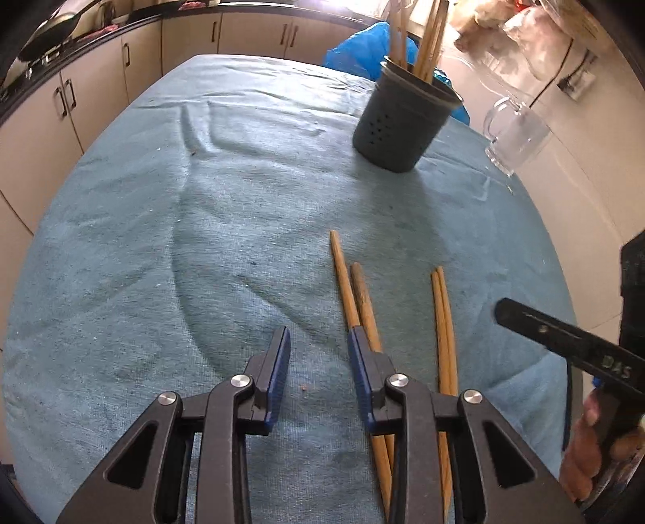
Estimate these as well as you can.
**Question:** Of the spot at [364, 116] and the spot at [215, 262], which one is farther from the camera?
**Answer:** the spot at [364, 116]

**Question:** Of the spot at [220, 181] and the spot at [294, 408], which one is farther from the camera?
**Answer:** the spot at [220, 181]

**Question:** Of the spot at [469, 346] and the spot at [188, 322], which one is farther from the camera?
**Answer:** the spot at [469, 346]

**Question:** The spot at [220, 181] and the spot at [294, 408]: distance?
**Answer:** approx. 158 millimeters

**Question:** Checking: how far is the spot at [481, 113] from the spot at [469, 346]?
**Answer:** approx. 855 millimeters

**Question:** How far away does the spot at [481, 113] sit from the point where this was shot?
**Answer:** approx. 590 millimeters

